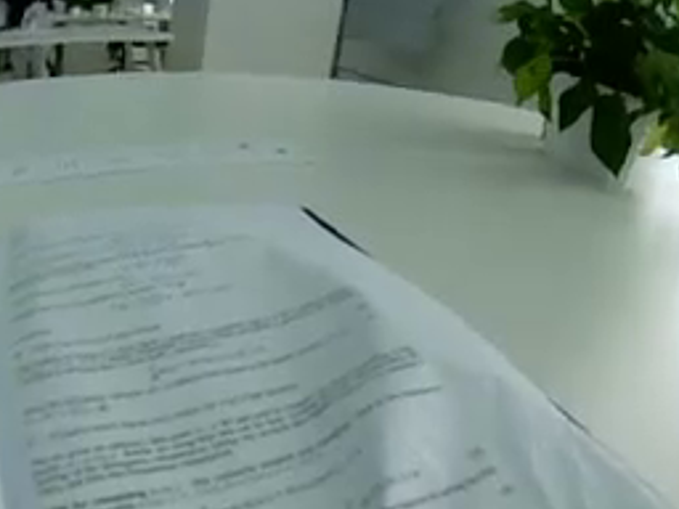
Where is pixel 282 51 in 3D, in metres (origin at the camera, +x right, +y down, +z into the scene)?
(-0.294, -1.077, 2.802)

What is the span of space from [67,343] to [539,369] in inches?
7.78

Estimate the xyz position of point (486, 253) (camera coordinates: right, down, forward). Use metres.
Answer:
(0.095, -0.003, 0.355)

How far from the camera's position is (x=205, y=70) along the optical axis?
2617mm

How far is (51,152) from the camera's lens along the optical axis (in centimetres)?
43.4

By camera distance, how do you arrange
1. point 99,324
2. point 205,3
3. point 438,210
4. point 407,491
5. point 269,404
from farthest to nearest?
point 205,3 → point 438,210 → point 99,324 → point 269,404 → point 407,491

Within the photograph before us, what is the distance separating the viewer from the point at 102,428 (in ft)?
0.483

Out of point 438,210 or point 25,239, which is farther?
point 438,210

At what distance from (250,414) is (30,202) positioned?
253mm

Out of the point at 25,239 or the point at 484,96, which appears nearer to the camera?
the point at 25,239

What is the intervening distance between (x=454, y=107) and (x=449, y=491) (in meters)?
1.010

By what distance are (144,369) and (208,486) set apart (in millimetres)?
55

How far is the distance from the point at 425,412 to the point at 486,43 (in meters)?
2.926

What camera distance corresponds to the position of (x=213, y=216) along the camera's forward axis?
304 millimetres

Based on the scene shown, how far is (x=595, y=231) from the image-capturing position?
465 mm

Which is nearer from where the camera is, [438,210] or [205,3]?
[438,210]

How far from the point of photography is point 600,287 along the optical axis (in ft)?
1.131

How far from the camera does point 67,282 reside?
21.8cm

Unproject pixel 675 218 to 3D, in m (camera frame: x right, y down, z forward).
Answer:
(0.423, -0.062, 0.621)

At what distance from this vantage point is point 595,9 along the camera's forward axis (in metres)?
0.636

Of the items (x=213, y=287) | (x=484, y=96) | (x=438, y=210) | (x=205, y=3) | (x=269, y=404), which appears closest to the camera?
(x=269, y=404)

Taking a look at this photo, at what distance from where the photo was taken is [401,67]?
3.228 metres

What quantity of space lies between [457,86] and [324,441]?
3.004m
